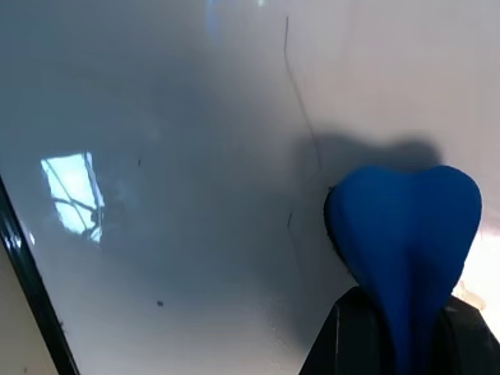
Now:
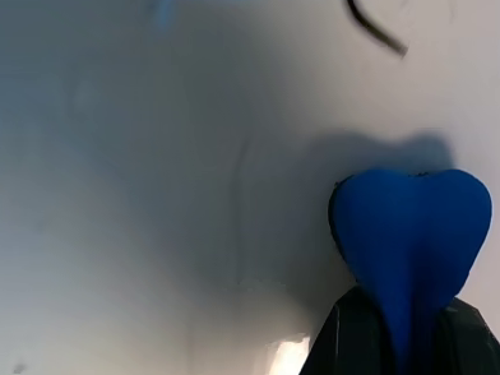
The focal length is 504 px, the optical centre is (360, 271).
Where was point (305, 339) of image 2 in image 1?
hidden
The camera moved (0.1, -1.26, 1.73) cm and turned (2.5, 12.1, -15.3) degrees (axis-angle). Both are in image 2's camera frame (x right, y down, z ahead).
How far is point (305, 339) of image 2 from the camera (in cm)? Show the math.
In image 1: hidden, so can't triangulate
Estimated depth ~ 13.2 cm
